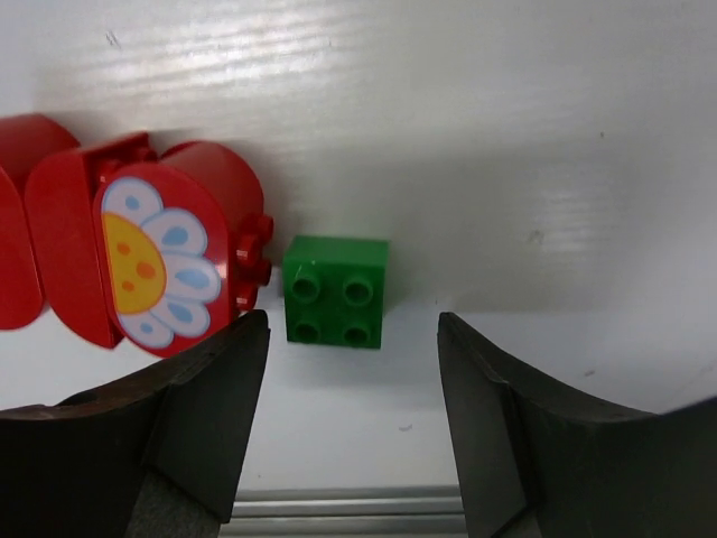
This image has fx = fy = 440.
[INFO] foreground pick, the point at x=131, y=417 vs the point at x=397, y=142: point at x=131, y=417
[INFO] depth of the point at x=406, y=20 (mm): 118
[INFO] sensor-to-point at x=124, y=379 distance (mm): 88
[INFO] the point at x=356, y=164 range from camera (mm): 136
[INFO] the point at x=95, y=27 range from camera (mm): 126
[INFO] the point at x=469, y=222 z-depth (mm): 142
